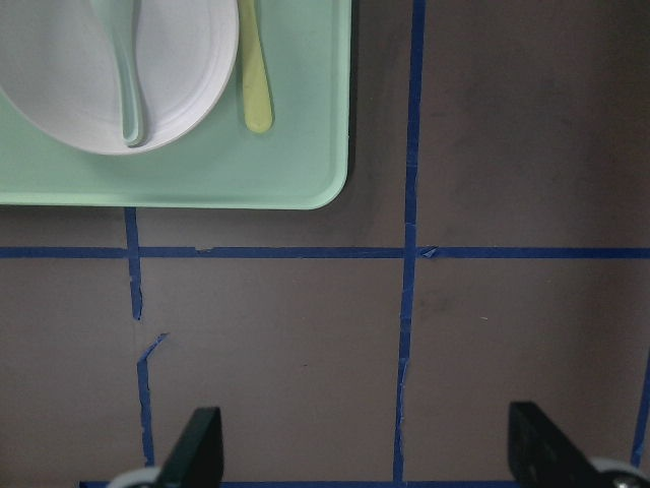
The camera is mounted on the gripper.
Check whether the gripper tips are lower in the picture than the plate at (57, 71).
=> yes
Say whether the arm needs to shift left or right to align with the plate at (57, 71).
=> left
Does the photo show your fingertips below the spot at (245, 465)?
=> no
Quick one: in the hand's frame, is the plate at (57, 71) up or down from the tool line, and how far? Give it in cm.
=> 17.4 cm up
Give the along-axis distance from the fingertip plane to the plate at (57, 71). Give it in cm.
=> 23.4 cm
